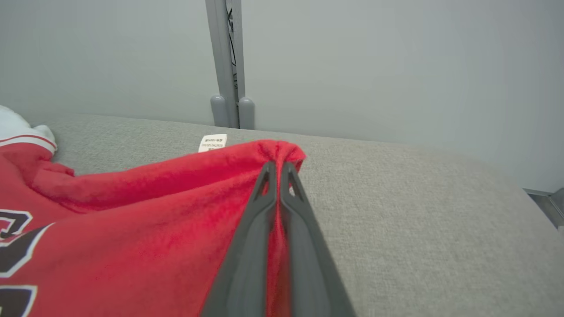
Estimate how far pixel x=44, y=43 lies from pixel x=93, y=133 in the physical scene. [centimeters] 41.3 cm.
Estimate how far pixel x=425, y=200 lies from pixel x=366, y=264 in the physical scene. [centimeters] 10.7 cm.
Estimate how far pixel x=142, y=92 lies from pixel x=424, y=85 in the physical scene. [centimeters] 65.7 cm.
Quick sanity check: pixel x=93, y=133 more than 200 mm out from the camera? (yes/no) Yes.
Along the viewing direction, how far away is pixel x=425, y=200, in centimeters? 22.4 cm.
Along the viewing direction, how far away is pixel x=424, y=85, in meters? 0.457 m.
